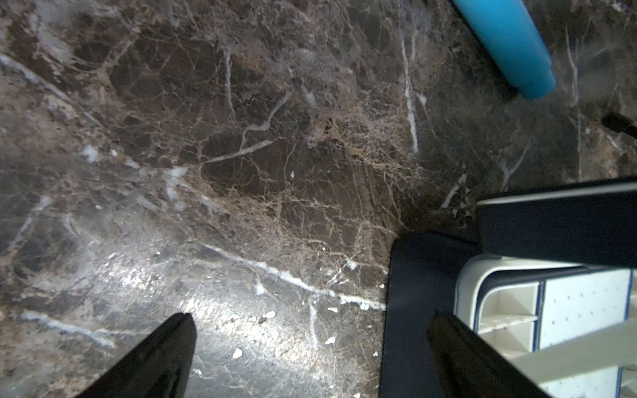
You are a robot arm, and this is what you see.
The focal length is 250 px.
Prompt: Determine the distance from the blue cylinder at (499,28) to the box at (414,313). (Unit: cm) Reply in plain English.
Response: The distance of the blue cylinder at (499,28) from the box at (414,313) is about 21.8 centimeters.

Prompt: Along the viewing direction, how far away is point (368,330)? (Unit: cm) Reply in plain English.
Response: Along the camera's viewing axis, point (368,330) is 20.7 centimeters out.

Prompt: Please identify which of the box at (414,313) and point (88,168) is nearest the camera. Reply in plain English.
Response: The box at (414,313) and point (88,168) differ in depth, and the closer of them is point (88,168).

Prompt: distance from camera to the blue cylinder at (499,28)? (Unit: cm) Reply in plain English.
Response: The distance between the lens and the blue cylinder at (499,28) is 19.4 centimeters.

Prompt: Of point (47,371) and point (562,59), which one is farther from the camera? Reply in plain English.
Response: Between point (562,59) and point (47,371), the one lying at greater depth is point (562,59).

Prompt: Point (368,330) from point (291,300), distance? (Unit: cm) Reply in plain English.
Response: A straight line from point (368,330) to point (291,300) would be 7.2 centimeters long.

Prompt: which is nearer, point (389,185) or point (279,223)
Reply in plain English.
Response: Comparing how far point (389,185) and point (279,223) are from the camera, the nearer is point (279,223).

